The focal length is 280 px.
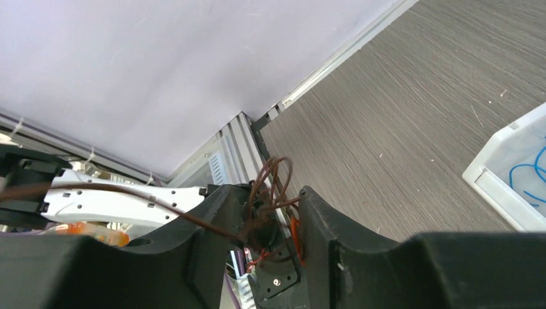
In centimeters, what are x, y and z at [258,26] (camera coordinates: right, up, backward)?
(-2.2, 25.8, -54.1)

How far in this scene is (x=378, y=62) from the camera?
1.619 ft

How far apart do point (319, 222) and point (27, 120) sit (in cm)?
66.7

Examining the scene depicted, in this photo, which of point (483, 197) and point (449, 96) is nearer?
point (483, 197)

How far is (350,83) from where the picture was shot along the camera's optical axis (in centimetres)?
51.2

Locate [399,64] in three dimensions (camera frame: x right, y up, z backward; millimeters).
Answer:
(218, 157, -464)

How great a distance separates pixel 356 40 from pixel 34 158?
0.58 m

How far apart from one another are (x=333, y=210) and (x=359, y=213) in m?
0.32

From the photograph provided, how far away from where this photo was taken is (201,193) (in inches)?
14.73

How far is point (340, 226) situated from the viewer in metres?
0.09

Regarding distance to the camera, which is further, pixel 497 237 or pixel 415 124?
pixel 415 124

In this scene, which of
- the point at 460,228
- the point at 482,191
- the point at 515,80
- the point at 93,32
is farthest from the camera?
the point at 93,32

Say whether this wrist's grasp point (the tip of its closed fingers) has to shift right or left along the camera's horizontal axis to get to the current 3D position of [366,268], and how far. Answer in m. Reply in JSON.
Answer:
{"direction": "right", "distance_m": 0.019}

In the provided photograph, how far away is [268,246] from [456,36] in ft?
1.45

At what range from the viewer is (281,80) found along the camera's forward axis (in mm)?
644

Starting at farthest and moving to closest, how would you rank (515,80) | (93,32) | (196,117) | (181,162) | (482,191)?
(181,162) > (196,117) > (93,32) > (515,80) > (482,191)

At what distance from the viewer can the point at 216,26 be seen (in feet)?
1.71

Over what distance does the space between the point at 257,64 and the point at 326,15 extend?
0.17 metres

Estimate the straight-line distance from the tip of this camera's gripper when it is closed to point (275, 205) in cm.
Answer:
34.8

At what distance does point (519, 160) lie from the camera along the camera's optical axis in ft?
1.00

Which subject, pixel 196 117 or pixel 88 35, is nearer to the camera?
pixel 88 35

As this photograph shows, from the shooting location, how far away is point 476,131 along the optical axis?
35.3 cm

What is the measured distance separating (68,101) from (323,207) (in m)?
0.61

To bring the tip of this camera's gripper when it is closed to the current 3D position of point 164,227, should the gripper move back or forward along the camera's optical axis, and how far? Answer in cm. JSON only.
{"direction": "back", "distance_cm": 6.0}

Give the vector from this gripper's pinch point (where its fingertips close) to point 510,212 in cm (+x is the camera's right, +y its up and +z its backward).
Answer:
(24.1, -3.6, -12.2)

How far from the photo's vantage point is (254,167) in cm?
57.1

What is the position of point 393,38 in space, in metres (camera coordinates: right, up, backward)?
(0.221, 0.214, -0.495)
